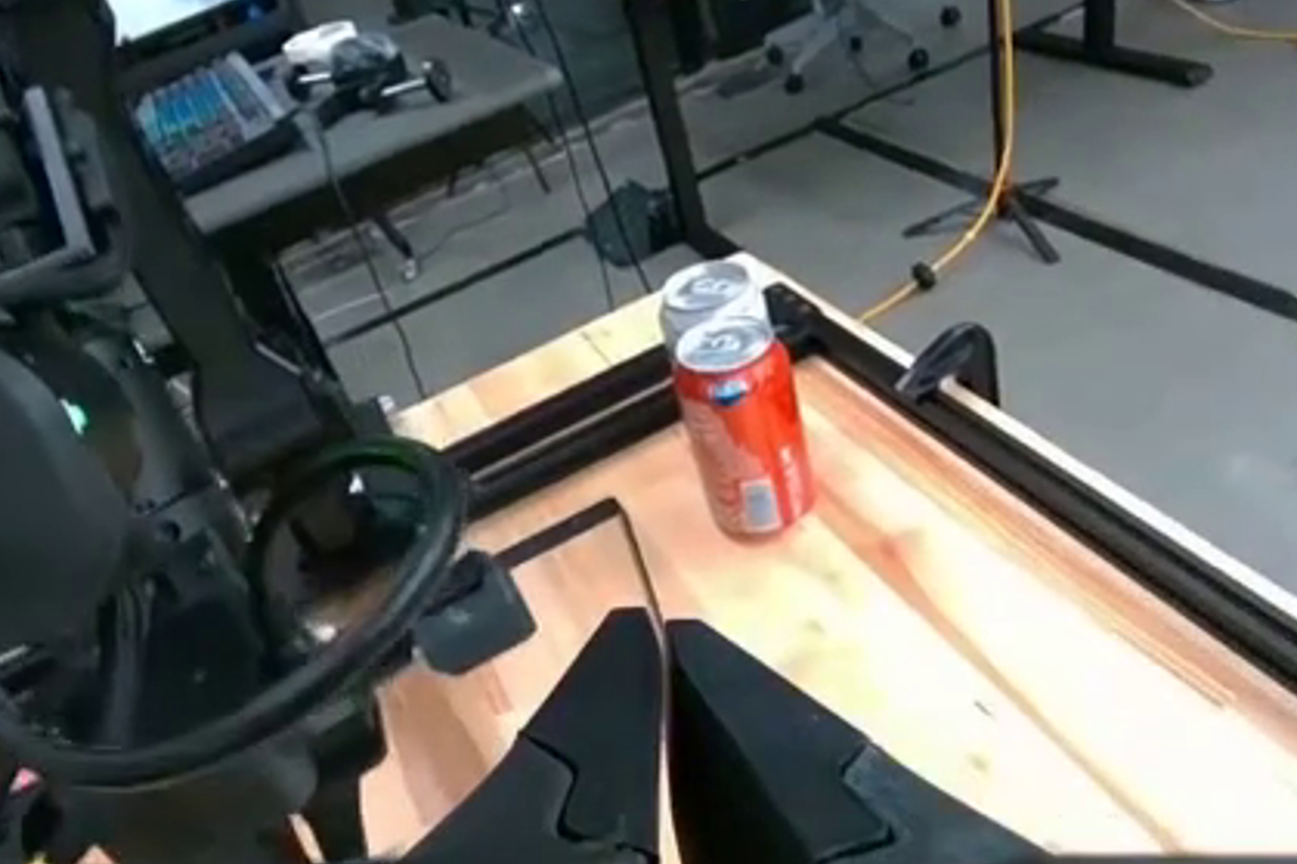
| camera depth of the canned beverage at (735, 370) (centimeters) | 53.7 |
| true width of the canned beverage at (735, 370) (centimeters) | 6.2 |
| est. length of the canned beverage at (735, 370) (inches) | 5.1 |
